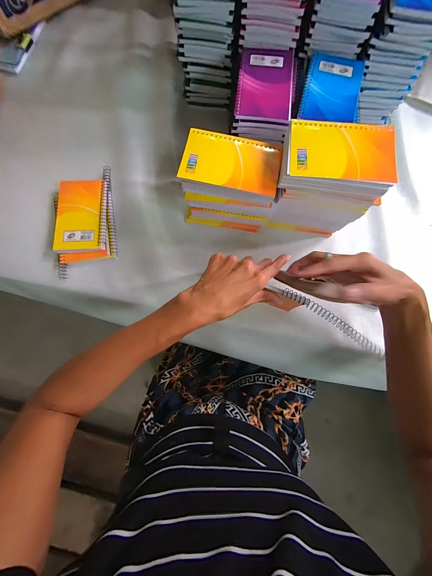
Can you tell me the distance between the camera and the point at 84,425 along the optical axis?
1.066 metres

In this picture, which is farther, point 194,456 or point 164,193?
point 164,193

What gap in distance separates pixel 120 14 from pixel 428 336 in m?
0.863

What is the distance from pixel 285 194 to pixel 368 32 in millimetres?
274

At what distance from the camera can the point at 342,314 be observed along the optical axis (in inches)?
14.54

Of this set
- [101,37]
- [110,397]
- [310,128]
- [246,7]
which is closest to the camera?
[310,128]

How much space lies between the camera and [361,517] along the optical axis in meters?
1.039

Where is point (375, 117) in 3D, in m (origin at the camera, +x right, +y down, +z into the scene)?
(0.319, -0.340, 0.433)

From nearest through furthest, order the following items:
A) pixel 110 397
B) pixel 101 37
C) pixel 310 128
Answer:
pixel 310 128
pixel 101 37
pixel 110 397

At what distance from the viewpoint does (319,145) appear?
0.890 ft

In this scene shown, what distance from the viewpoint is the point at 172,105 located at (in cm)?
45.6

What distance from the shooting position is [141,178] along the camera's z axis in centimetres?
42.6

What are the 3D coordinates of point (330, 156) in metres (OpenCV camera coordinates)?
(0.142, -0.164, 0.269)

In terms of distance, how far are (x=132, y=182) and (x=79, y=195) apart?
0.097m

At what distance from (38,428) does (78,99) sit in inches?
22.37

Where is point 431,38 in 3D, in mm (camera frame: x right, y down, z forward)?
(308, -357, 310)

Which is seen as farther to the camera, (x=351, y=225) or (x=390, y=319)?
(x=351, y=225)

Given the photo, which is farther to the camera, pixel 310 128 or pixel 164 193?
pixel 164 193

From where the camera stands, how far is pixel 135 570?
0.146 m

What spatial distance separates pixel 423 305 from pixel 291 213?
0.214 metres

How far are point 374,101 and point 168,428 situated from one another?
701 mm

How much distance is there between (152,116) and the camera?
1.481 feet

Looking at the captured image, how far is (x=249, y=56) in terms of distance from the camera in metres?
0.335
